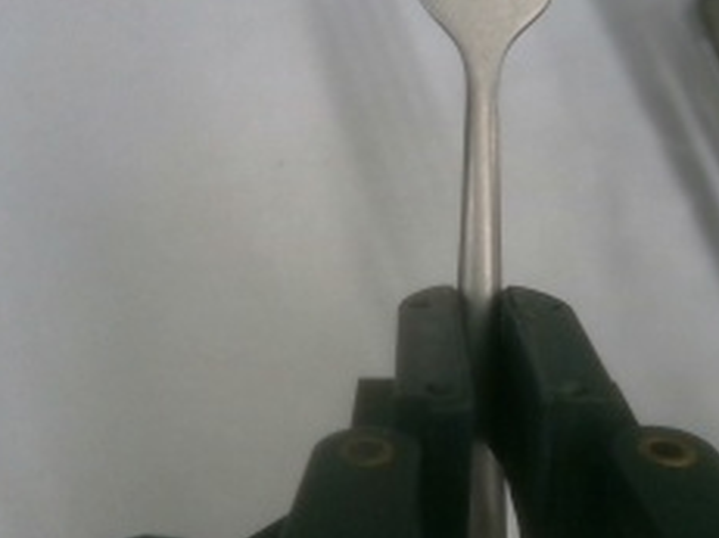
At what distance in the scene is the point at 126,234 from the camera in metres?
0.172

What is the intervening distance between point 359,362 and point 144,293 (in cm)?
5.5

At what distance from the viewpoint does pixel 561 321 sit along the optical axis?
84 millimetres

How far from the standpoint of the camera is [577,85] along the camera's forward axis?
0.557 ft

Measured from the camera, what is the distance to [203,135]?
6.90 inches

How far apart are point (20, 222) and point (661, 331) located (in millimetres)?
160

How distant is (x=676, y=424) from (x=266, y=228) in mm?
111

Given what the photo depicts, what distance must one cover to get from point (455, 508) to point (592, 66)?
0.136 metres

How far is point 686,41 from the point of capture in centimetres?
16.9

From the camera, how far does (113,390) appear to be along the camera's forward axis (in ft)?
0.547

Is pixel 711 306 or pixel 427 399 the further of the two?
pixel 711 306

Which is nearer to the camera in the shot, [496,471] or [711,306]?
[496,471]

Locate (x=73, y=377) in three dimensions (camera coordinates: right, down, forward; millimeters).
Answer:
(-68, 26, 168)

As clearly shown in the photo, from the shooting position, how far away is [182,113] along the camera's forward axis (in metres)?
0.177

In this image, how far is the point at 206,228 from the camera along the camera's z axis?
171mm

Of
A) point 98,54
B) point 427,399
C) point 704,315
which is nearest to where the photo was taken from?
point 427,399

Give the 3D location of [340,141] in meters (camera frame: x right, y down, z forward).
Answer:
(-0.004, -0.032, 0.172)

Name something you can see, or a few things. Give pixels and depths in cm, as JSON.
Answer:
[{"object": "thin shaft", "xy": [477, 188], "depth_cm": 8.6}]
